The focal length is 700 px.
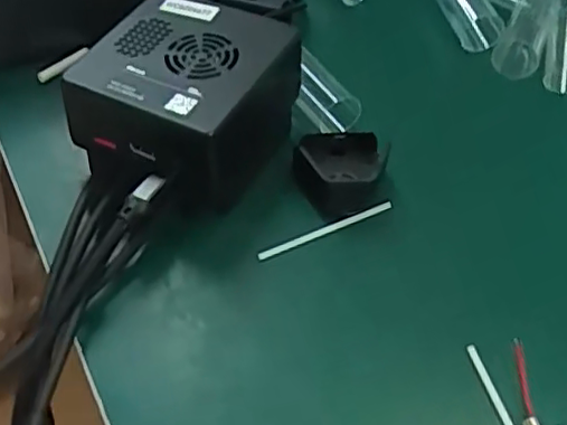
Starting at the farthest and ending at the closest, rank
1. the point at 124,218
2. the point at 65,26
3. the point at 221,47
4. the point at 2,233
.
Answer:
the point at 2,233 → the point at 65,26 → the point at 221,47 → the point at 124,218

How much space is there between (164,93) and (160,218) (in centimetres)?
5.4

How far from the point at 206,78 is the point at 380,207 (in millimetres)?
88

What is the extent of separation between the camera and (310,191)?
29.2 cm

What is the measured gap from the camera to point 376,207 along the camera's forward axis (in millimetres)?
294

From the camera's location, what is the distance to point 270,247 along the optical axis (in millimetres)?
278

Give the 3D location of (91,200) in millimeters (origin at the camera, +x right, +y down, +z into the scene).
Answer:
(-79, -5, 281)

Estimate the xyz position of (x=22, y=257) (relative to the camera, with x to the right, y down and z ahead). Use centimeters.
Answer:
(-42.8, 7.5, 111.6)

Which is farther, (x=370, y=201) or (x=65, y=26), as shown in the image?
(x=65, y=26)

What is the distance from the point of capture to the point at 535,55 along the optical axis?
358mm

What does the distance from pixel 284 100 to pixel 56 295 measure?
12.6 centimetres

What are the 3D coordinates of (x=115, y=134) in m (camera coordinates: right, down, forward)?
(-0.067, -0.031, 0.276)

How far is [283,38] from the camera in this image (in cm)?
28.9

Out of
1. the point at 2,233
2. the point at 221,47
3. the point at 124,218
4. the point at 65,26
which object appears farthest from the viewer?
the point at 2,233

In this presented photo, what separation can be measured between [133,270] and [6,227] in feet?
2.83

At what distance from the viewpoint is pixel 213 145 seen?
0.27 metres

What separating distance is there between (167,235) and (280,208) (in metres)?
0.05

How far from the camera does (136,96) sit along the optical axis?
26.6 cm

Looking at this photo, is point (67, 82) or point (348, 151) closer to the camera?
point (67, 82)

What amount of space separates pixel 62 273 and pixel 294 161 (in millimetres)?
107

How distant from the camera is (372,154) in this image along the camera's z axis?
31.1 cm

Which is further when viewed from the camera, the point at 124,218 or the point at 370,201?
the point at 370,201

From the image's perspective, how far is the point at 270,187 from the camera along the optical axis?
0.971 ft
